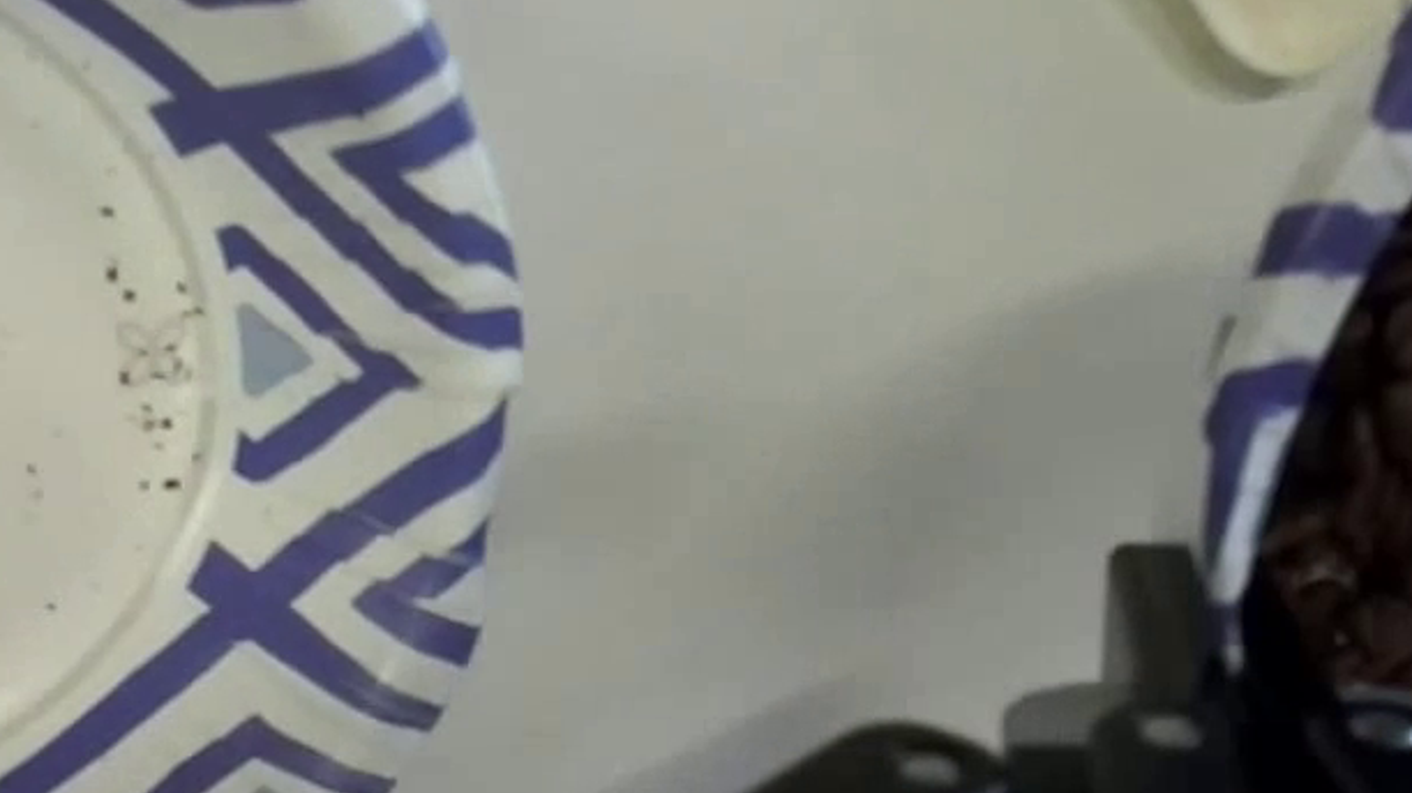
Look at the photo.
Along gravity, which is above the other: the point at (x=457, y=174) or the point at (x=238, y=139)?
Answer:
the point at (x=457, y=174)
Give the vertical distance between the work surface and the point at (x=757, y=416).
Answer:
around 0 mm
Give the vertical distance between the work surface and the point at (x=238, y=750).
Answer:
around 26 mm
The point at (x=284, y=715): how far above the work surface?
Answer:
around 28 mm
